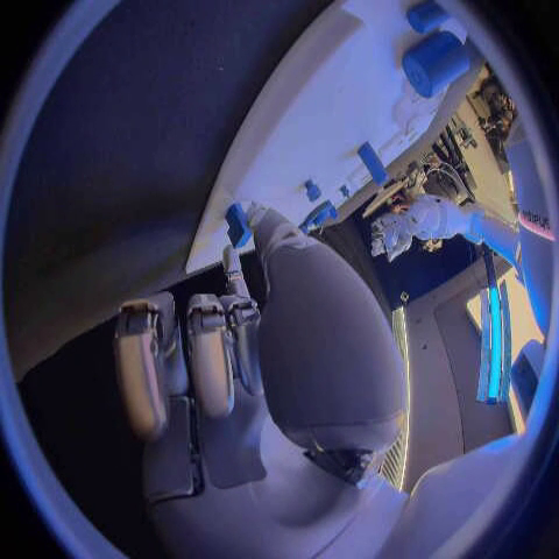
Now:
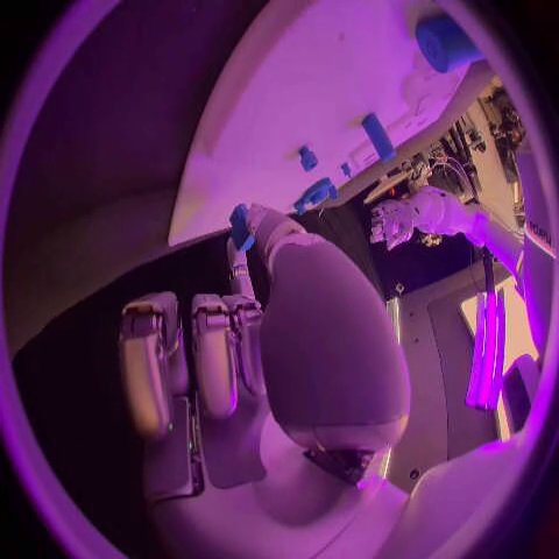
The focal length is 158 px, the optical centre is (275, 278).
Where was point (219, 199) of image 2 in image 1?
hidden
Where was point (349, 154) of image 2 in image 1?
[348, 177]
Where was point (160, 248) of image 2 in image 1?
[176, 275]
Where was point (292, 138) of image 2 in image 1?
[299, 174]
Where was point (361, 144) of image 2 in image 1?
[358, 168]
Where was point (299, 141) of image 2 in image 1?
[305, 176]
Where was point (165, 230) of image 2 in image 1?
[184, 259]
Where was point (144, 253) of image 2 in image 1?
[163, 280]
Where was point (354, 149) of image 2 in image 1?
[352, 172]
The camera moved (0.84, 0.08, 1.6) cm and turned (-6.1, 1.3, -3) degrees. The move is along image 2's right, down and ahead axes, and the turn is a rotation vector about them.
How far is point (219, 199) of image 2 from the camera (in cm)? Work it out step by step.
Same point in image 1: hidden, so can't triangulate
Depth ≈ 14.2 cm
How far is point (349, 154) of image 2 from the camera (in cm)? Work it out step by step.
Same point in image 1: (348, 177)
Lens distortion: too large to triangulate
Depth ≈ 19.8 cm
